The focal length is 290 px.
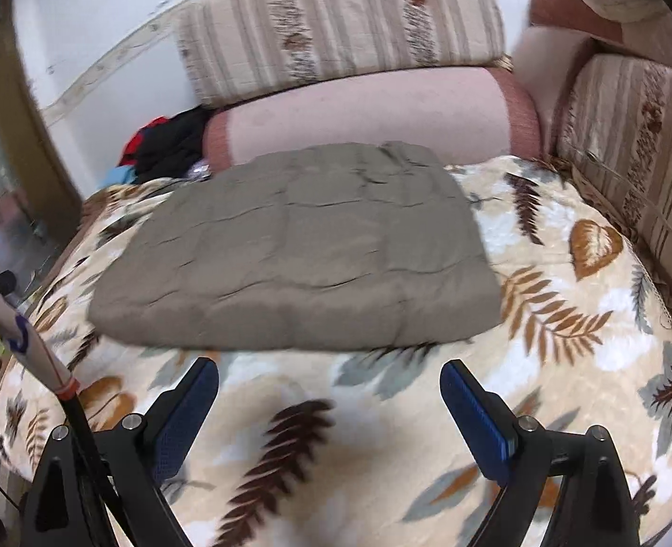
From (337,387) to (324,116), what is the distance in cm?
52.2

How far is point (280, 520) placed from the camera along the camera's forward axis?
0.177m

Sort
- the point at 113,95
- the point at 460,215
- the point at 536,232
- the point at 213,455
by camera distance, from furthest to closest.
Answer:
the point at 113,95 > the point at 536,232 > the point at 460,215 > the point at 213,455

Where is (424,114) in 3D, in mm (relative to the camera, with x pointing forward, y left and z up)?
(517, -183, 329)

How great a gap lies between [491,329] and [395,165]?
24.4 cm

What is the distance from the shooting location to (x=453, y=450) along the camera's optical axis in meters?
0.202

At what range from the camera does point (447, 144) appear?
0.537 meters

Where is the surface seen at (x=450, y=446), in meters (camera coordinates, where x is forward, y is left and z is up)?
(0.206, -0.101, -0.150)

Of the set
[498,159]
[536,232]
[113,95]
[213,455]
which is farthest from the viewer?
[113,95]

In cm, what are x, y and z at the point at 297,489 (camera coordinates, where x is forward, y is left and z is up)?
(19.9, 3.2, -18.6)

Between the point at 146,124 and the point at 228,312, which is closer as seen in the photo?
the point at 228,312

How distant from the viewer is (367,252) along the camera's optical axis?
26.8 cm

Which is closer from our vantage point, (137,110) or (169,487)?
(169,487)

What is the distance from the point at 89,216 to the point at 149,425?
1.059m

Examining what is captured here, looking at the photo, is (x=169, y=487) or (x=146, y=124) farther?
(x=146, y=124)

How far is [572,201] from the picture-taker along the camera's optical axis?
0.383 metres

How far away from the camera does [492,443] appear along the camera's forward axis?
0.220 ft

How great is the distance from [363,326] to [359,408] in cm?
7.9

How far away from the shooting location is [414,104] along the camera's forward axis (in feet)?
1.690

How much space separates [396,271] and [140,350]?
366mm

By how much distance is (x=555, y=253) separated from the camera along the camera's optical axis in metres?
0.327

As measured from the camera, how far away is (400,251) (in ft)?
0.877

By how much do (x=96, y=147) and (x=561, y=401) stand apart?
5.101 feet
